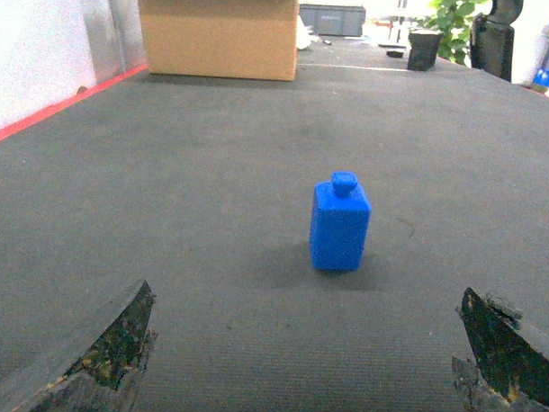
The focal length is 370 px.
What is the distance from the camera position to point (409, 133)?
0.726m

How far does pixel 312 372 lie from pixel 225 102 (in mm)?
744

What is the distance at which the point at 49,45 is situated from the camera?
81.1 centimetres

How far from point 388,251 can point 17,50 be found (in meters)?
0.791

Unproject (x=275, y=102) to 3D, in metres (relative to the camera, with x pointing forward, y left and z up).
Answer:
(0.902, -0.003, 0.255)

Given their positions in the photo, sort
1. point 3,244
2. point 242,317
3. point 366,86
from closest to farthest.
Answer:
point 242,317 → point 3,244 → point 366,86

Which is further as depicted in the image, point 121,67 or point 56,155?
point 121,67

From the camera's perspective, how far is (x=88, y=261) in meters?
0.348

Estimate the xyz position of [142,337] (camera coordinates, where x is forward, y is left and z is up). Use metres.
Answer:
(0.092, 0.034, -0.034)

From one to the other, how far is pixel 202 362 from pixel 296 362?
0.223 feet

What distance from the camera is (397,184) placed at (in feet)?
1.688

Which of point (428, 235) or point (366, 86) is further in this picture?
point (366, 86)

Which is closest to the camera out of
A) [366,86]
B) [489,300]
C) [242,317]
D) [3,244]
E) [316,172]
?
[489,300]

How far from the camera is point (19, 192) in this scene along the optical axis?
1.515 ft

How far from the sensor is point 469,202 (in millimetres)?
473

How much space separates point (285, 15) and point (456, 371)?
109.9 cm

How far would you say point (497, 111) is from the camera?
0.910m

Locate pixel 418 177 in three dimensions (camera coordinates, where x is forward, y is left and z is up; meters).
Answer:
(0.540, -0.213, 0.042)

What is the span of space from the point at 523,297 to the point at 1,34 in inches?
35.45

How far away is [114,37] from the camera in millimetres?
1112

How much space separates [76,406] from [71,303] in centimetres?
27.3

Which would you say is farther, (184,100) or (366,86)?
(366,86)

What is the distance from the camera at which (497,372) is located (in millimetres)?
82
